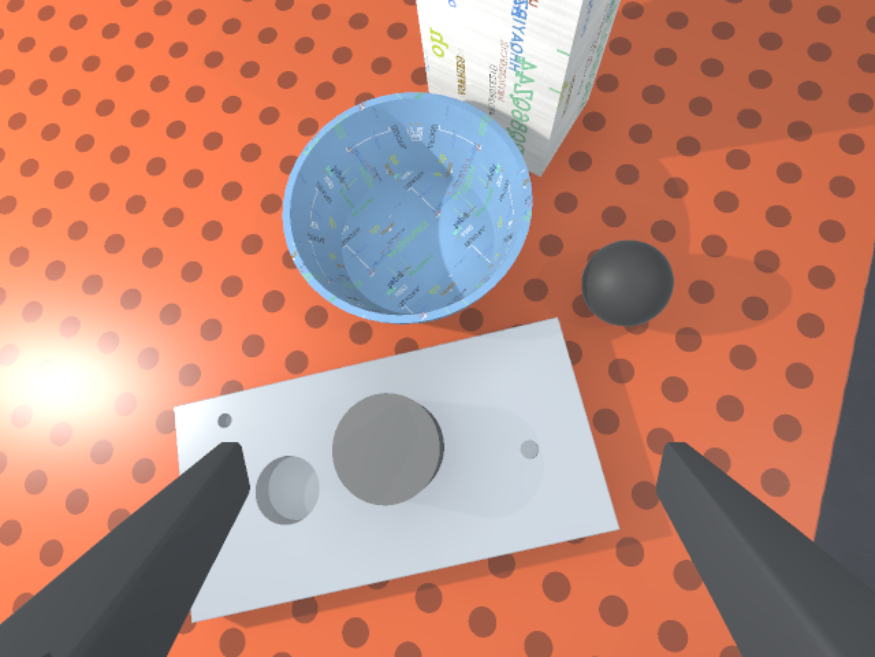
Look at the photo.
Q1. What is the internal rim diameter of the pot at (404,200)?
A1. About 11.3 cm

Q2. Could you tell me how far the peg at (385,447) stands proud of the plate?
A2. About 2.8 cm

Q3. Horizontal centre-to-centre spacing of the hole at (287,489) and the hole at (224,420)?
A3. About 4.9 cm

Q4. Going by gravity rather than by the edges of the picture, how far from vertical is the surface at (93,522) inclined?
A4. About 90 degrees

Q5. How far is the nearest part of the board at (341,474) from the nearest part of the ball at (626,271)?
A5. About 1.6 cm

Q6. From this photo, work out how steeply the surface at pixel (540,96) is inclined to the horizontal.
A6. About 90 degrees

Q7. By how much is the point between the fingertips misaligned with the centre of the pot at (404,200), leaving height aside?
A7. About 12.0 cm

